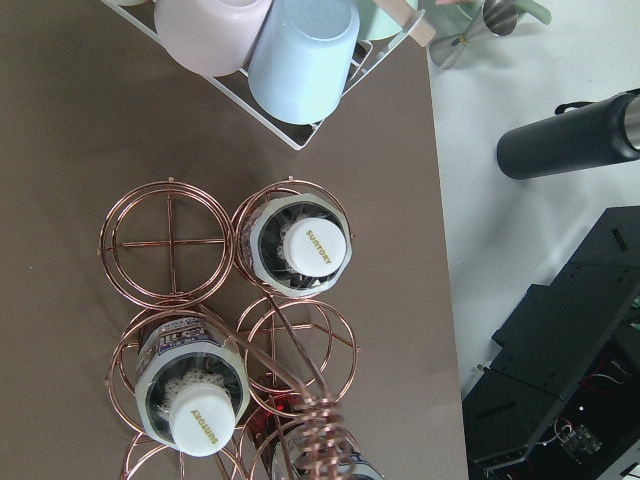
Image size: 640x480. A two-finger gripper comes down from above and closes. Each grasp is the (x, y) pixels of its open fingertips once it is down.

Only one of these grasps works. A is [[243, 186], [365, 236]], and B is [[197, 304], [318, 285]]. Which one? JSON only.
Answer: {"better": "A", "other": "finger_hits_object"}

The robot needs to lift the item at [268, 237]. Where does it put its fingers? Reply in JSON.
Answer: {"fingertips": [[291, 313], [300, 180]]}

